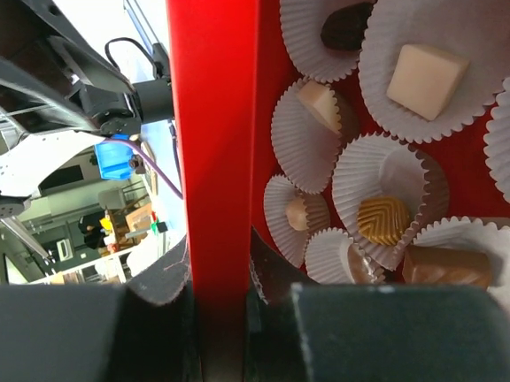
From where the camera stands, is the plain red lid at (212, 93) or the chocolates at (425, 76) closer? plain red lid
